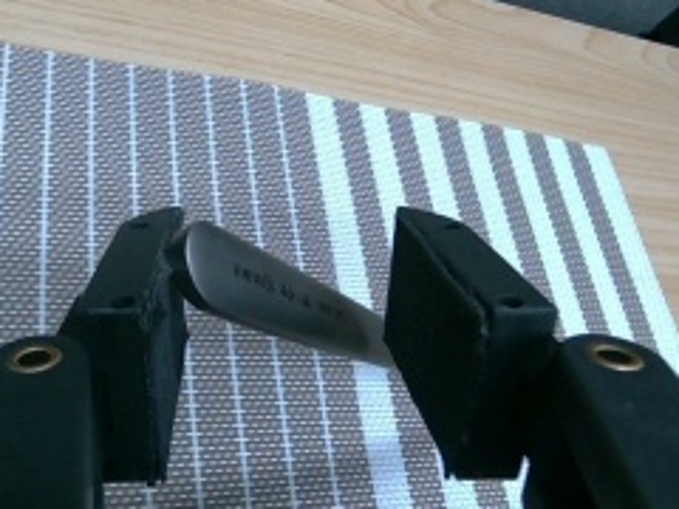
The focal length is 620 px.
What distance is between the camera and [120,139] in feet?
0.601

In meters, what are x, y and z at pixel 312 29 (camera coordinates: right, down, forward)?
(-0.012, -0.088, 0.247)

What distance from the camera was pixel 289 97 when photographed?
223mm

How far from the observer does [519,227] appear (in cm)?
24.8

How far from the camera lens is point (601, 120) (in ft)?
1.013

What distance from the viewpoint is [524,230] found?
24.8 cm

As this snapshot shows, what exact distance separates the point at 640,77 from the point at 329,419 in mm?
269

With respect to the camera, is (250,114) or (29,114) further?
(250,114)

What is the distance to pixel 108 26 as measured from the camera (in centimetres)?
20.1

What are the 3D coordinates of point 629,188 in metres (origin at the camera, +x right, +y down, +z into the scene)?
(0.126, -0.029, 0.294)

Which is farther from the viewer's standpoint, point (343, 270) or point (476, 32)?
point (476, 32)

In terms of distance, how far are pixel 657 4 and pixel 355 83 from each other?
2.083 meters

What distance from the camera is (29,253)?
0.155 m

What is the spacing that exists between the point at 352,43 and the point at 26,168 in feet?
0.462

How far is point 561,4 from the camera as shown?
173.2cm

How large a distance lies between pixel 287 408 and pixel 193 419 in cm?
2.7

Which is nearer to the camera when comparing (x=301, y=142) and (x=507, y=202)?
(x=301, y=142)

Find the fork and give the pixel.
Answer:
(275,295)
